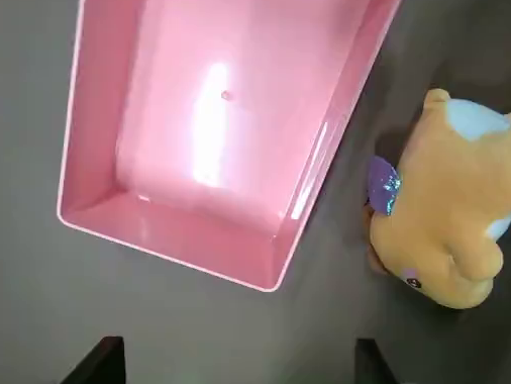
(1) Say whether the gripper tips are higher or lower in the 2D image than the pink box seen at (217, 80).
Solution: lower
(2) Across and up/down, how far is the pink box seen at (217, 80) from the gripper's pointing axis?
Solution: 1.8 in to the left; 6.4 in up
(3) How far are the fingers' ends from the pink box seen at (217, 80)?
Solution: 13.1 in
